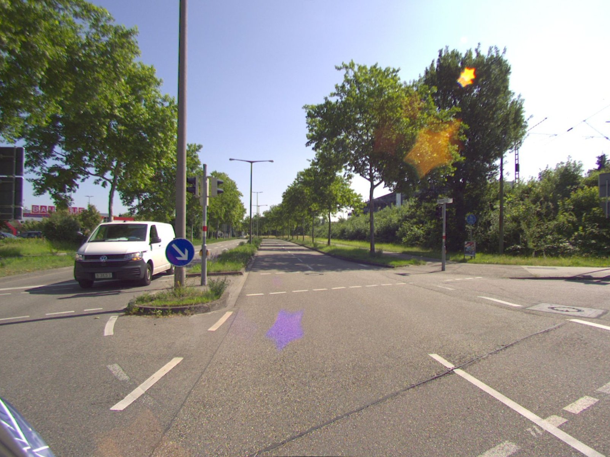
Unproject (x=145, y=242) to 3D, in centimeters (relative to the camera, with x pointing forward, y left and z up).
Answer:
(1166, 485, -43)

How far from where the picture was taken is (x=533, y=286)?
43.1 feet

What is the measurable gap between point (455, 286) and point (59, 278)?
14314 mm

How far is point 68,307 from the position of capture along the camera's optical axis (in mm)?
7876

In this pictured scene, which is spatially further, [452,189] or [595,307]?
[452,189]

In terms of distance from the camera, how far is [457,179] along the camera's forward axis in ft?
96.1

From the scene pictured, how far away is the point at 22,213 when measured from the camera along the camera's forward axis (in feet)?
52.0

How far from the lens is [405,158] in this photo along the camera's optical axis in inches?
861

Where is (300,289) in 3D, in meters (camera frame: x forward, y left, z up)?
(11.00, 0.12, -1.72)

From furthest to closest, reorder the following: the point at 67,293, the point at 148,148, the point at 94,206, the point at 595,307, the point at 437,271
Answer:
the point at 94,206
the point at 148,148
the point at 437,271
the point at 67,293
the point at 595,307

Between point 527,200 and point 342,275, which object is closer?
point 342,275

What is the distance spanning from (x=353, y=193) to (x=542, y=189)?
1936 centimetres

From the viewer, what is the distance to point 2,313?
743 centimetres

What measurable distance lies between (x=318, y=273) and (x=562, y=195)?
2325cm

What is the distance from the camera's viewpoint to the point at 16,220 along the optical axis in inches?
629

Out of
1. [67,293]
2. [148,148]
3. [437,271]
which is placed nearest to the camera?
[67,293]

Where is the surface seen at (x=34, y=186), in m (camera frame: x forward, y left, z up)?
(23.90, 16.76, 2.57)

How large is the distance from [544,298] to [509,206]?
988 inches

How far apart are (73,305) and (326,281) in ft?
25.3

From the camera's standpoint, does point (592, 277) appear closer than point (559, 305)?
No

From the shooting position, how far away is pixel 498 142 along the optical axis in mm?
29703

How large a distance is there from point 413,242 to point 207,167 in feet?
119

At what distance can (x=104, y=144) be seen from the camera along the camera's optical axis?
24004mm
